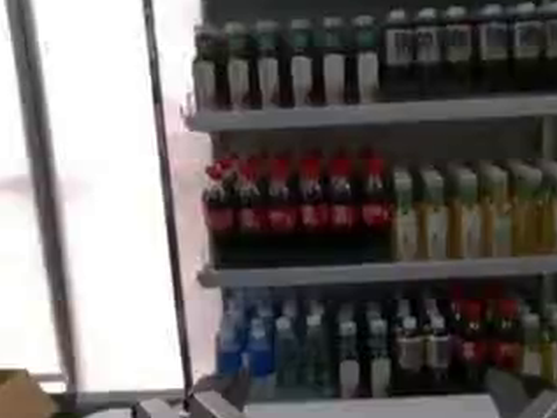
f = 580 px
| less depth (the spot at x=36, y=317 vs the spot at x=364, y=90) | the spot at x=364, y=90 |
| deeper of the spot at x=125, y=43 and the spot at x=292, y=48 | the spot at x=125, y=43 |
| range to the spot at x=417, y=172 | 140 centimetres |
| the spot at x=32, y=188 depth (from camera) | 208 centimetres |
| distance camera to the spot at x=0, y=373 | 218 centimetres |
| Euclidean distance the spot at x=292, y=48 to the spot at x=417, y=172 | 42 centimetres |
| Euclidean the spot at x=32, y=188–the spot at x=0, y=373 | 69 centimetres |
